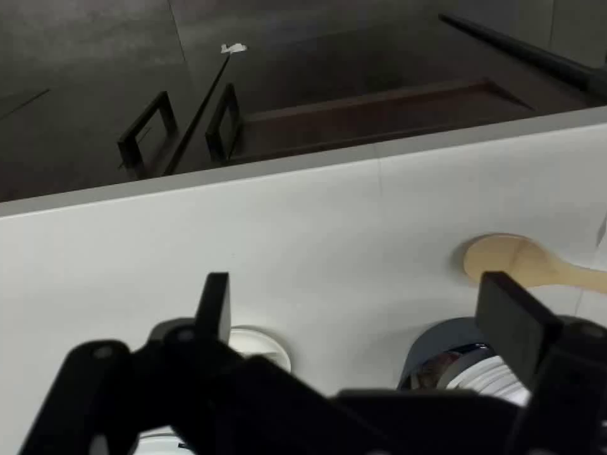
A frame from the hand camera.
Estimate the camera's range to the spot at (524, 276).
49.4 cm
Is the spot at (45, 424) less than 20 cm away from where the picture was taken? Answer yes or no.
yes
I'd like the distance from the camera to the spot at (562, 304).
52.3 cm
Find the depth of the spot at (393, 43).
95.0 cm
